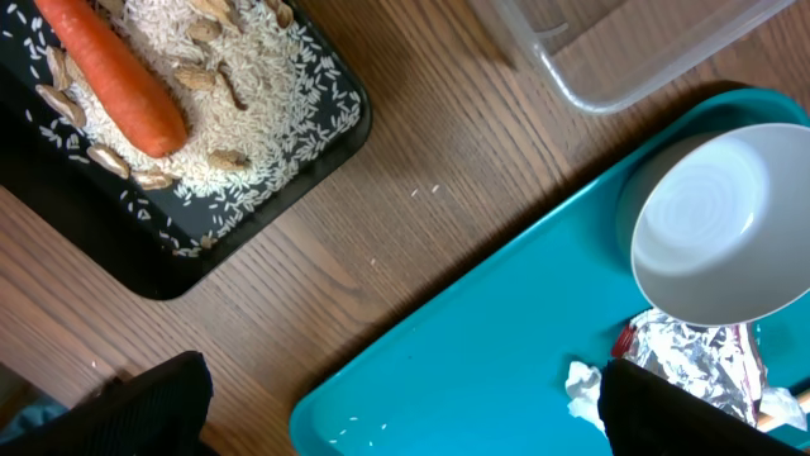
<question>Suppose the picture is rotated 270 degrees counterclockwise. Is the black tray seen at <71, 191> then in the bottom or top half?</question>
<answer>top</answer>
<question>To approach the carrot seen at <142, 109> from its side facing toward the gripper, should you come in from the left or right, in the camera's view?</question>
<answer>right</answer>
